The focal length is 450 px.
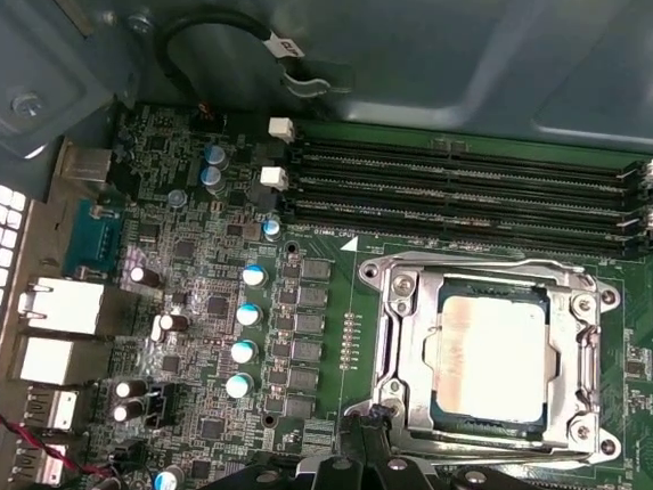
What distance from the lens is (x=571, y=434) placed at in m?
0.160

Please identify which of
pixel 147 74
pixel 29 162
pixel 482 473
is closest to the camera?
pixel 482 473

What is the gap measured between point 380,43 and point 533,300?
11.0 centimetres

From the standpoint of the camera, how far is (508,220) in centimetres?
18.2

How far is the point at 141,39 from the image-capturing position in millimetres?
150

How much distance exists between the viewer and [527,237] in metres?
0.181

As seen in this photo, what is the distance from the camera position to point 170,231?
7.34 inches

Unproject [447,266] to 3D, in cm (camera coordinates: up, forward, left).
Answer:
(-0.8, 17.7, -4.8)

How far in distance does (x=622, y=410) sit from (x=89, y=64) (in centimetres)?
21.9

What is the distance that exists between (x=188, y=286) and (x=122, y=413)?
52mm

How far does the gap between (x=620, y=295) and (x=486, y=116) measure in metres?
0.090

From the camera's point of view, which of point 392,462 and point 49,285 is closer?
point 392,462

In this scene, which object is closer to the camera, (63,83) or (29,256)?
(63,83)

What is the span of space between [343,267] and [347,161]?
0.147 feet

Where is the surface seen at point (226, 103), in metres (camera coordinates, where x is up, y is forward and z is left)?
(0.060, 0.192, 0.042)

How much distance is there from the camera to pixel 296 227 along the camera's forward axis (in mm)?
186

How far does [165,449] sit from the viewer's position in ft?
0.552

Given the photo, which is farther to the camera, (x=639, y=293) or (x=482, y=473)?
(x=639, y=293)

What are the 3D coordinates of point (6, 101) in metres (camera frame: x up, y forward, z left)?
(0.038, 0.120, 0.084)

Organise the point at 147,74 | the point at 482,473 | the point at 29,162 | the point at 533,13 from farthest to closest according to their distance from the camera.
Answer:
1. the point at 147,74
2. the point at 29,162
3. the point at 533,13
4. the point at 482,473

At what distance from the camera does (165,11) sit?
14.2cm

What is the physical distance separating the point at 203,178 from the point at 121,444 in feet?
0.343

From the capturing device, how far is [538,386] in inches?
6.40
